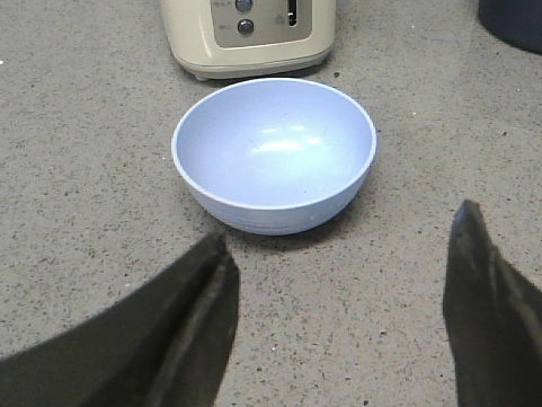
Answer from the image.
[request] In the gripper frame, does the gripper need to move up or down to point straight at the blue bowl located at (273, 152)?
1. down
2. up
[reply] 1. down
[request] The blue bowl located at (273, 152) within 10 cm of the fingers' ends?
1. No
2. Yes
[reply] 1. No
